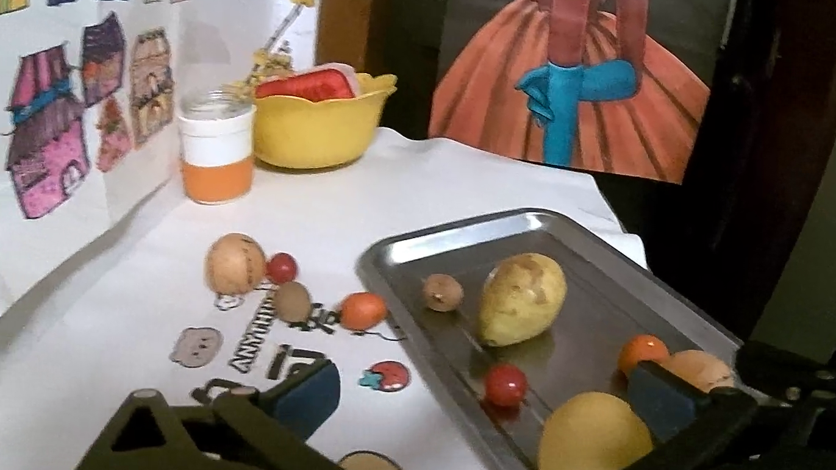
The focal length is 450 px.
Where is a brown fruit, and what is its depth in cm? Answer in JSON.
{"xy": [441, 289], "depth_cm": 30.9}
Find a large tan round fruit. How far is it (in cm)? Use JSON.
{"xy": [593, 435], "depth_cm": 17.7}
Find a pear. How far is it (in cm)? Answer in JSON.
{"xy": [522, 298], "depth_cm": 27.9}
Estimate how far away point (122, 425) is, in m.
0.067
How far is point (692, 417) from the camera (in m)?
0.098
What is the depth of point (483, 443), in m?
0.222
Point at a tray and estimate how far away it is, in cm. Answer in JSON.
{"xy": [617, 300], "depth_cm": 35.4}
